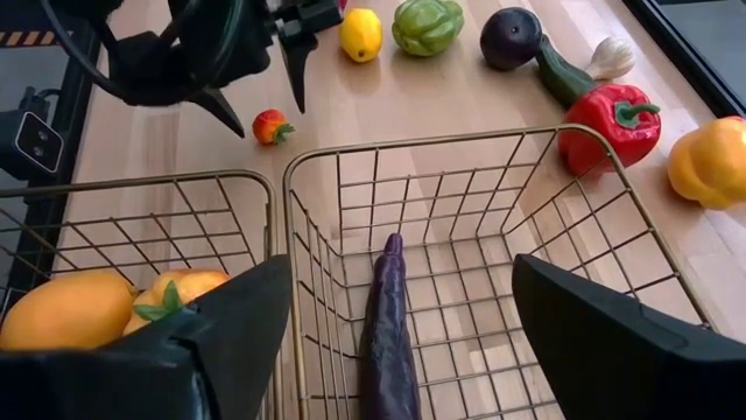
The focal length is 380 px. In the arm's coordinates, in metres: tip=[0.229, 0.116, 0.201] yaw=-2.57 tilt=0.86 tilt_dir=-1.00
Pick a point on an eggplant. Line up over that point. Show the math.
Eggplant: at (389, 396)
Spot straight below the gripper: (387, 356)
Error right in the image ~ 0.001 m
Error up in the image ~ -0.024 m
Image right, in the arm's axes = (cos(yaw), sin(yaw)) = (cos(-2.57), sin(-2.57)) = (-0.841, -0.541)
Image up, in the arm's axes = (-sin(yaw), cos(yaw)) = (0.541, -0.841)
Move = error right * image right + error up * image up = 0.001 * (-0.841, -0.541) + (-0.024) * (0.541, -0.841) = (-0.014, 0.020) m
New position = tip + move = (0.229, 0.116) + (-0.014, 0.020) = (0.215, 0.136) m
Distance to move = sqrt((-0.014)**2 + 0.020**2) = 0.024 m
Lined up already (within 0.02 m)? 0.024 >= 0.02, so no
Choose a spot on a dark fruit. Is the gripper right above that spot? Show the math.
Dark fruit: at (511, 30)
Spot straight below the gripper: (387, 356)
Error right in the image ~ 0.147 m
Error up in the image ~ 0.349 m
Image right, in the arm's axes = (cos(yaw), sin(yaw)) = (cos(-2.57), sin(-2.57)) = (-0.841, -0.541)
Image up, in the arm's axes = (-sin(yaw), cos(yaw)) = (0.541, -0.841)
Move = error right * image right + error up * image up = 0.147 * (-0.841, -0.541) + 0.349 * (0.541, -0.841) = (0.065, -0.373) m
New position = tip + move = (0.229, 0.116) + (0.065, -0.373) = (0.294, -0.257) m
Distance to move = sqrt(0.065**2 + (-0.373)**2) = 0.379 m
Lined up (within 0.02 m)? 0.379 >= 0.02, so no
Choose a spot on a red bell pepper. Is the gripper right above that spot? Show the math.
Red bell pepper: at (614, 110)
Spot straight below the gripper: (387, 356)
Error right in the image ~ 0.210 m
Error up in the image ~ 0.206 m
Image right, in the arm's axes = (cos(yaw), sin(yaw)) = (cos(-2.57), sin(-2.57)) = (-0.841, -0.541)
Image up, in the arm's axes = (-sin(yaw), cos(yaw)) = (0.541, -0.841)
Move = error right * image right + error up * image up = 0.210 * (-0.841, -0.541) + 0.206 * (0.541, -0.841) = (-0.065, -0.287) m
New position = tip + move = (0.229, 0.116) + (-0.065, -0.287) = (0.164, -0.171) m
Distance to move = sqrt((-0.065)**2 + (-0.287)**2) = 0.294 m
Lined up (within 0.02 m)? 0.294 >= 0.02, so no
